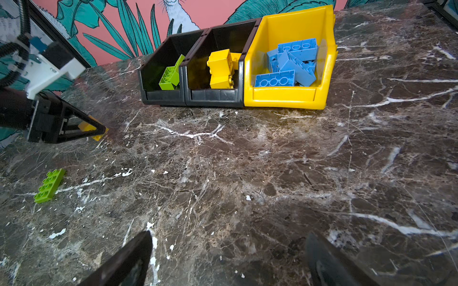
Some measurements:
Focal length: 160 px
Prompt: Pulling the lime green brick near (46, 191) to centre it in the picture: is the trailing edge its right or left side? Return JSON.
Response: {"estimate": "left"}

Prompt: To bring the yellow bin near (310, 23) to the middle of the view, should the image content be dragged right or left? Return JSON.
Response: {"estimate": "left"}

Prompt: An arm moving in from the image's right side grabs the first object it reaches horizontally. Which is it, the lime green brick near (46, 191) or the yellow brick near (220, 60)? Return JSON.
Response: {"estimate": "the yellow brick"}

